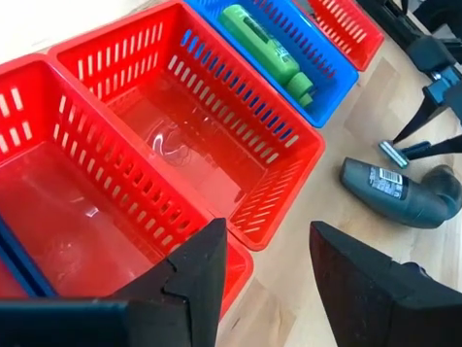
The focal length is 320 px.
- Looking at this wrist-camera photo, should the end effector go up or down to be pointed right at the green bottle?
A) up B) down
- A)
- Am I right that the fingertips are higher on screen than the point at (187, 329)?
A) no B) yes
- B)
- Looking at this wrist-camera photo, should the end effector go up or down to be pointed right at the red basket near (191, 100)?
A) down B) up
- B)
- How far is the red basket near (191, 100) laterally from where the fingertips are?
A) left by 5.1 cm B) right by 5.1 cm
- A)
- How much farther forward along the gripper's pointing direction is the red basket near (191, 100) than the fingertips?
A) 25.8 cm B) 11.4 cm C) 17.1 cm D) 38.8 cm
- C)
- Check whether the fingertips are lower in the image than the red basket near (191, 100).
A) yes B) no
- A)
